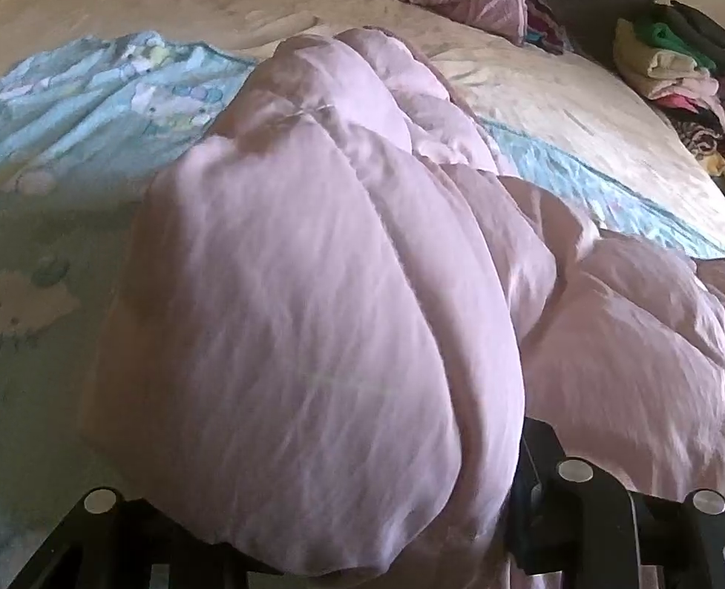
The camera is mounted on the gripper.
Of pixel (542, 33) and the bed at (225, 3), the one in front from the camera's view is the bed at (225, 3).
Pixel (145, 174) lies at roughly 30.0cm from the camera.
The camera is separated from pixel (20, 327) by 19.3cm.
